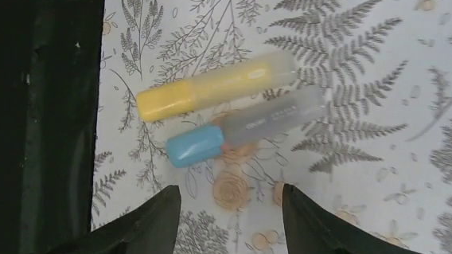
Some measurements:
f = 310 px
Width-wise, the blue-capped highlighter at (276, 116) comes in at 0.025m.
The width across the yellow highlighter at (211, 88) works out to 0.023m.
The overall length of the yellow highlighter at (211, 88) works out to 0.117m.
